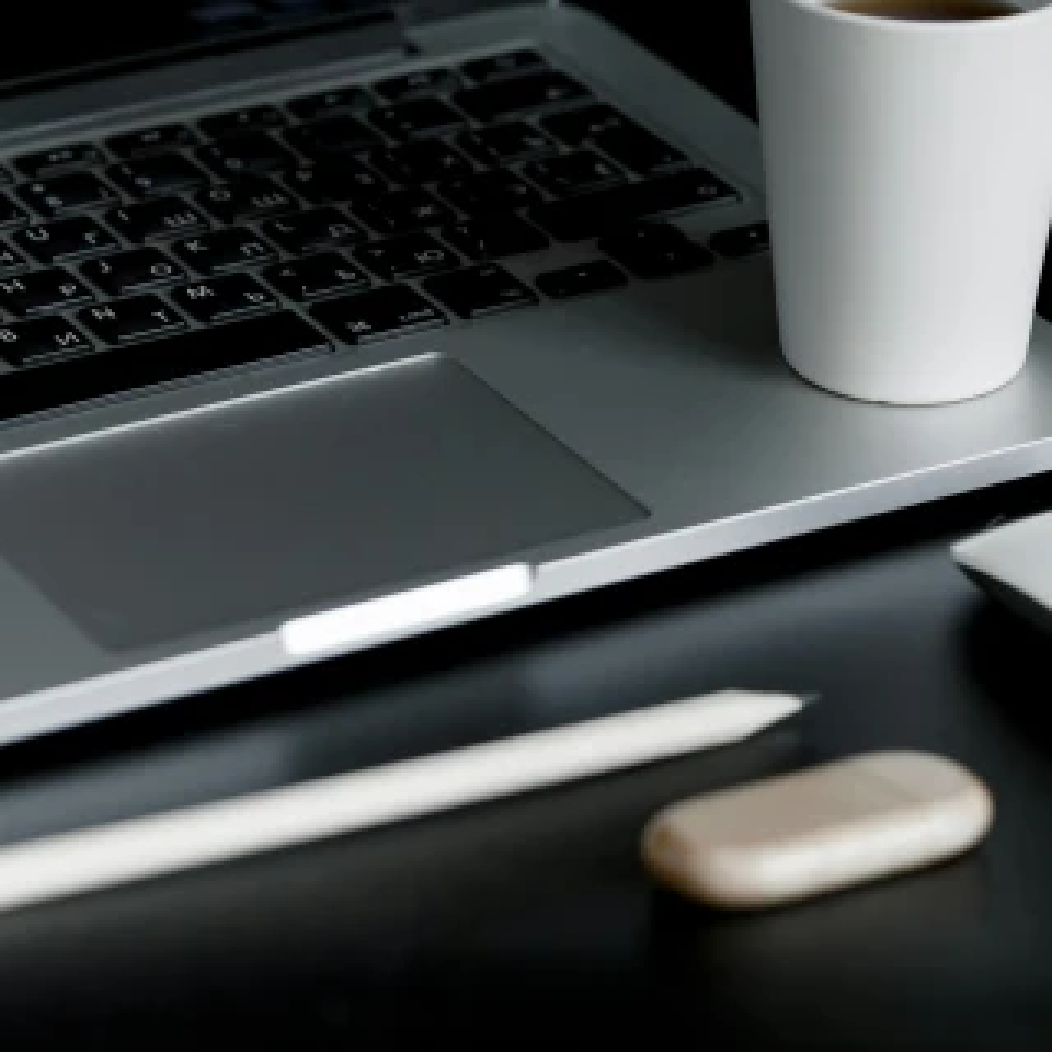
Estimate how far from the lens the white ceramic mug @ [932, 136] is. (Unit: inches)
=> 41.7 inches
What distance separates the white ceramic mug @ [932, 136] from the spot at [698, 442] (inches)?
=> 2.8 inches
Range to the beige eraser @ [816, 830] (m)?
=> 0.956 meters
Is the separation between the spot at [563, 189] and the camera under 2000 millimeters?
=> yep
